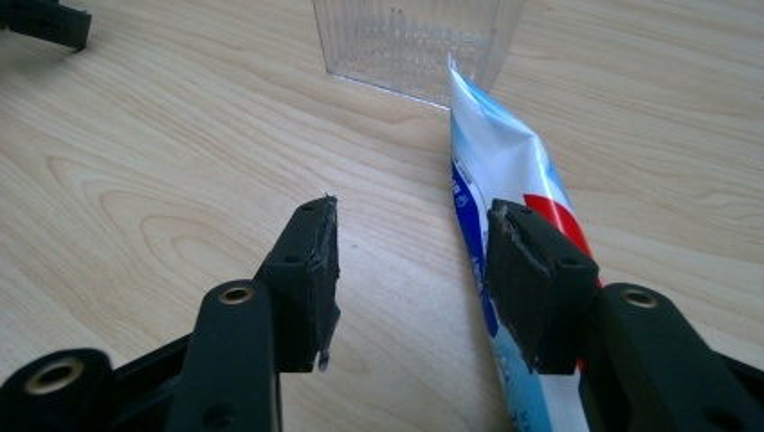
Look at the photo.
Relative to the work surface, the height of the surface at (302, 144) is 0 centimeters.
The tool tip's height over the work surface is 5 centimeters.
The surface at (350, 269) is 0 centimeters above the work surface.
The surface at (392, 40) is 4 centimeters above the work surface.
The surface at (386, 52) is 3 centimeters above the work surface.
